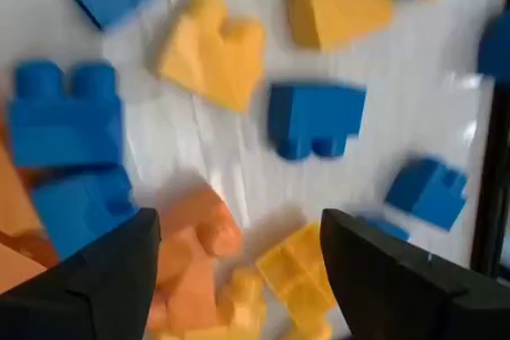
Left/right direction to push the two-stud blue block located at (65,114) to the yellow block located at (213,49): right.
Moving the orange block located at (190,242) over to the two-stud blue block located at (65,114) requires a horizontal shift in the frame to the left.
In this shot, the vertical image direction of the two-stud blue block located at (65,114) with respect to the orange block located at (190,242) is up.
